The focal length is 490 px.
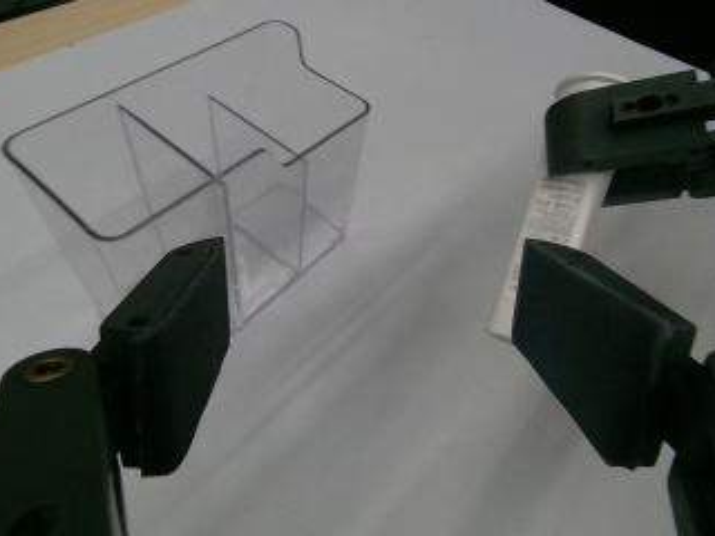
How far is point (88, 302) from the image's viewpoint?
0.236m

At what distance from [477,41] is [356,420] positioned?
0.366m

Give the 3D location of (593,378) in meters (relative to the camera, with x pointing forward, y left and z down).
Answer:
(0.083, -0.040, 0.019)

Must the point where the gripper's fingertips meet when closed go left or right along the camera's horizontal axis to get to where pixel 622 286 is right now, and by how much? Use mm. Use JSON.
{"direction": "right", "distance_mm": 38}

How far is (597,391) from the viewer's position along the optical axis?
82 mm

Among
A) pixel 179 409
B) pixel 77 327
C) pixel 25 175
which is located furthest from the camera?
pixel 77 327

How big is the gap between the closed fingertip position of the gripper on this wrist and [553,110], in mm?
84

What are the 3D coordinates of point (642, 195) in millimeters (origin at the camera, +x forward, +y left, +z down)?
(163, -95, -24)

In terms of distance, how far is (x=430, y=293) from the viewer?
26.5 centimetres

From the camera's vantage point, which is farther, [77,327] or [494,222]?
[494,222]

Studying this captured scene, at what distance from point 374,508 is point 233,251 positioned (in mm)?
119

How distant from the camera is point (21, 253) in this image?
9.75 inches

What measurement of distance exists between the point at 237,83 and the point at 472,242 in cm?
15.9

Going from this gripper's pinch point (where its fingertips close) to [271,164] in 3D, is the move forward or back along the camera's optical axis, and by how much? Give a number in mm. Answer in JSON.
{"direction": "forward", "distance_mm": 59}

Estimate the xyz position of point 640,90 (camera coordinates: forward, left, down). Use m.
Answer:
(0.137, -0.079, -0.050)

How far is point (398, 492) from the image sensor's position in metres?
0.202

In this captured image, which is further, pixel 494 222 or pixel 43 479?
pixel 494 222

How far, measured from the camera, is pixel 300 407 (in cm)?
21.8

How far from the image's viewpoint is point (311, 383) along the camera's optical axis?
0.226 metres

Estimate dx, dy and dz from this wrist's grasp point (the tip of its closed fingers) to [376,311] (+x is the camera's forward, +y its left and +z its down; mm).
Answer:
(142, -3, 21)

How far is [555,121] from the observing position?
15.0cm

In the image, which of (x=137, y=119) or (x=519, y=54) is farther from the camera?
(x=519, y=54)

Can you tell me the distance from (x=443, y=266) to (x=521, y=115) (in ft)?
0.567

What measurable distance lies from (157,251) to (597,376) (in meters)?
0.124

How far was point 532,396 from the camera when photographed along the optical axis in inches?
9.30

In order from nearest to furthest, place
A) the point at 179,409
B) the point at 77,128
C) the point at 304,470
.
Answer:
the point at 179,409, the point at 77,128, the point at 304,470
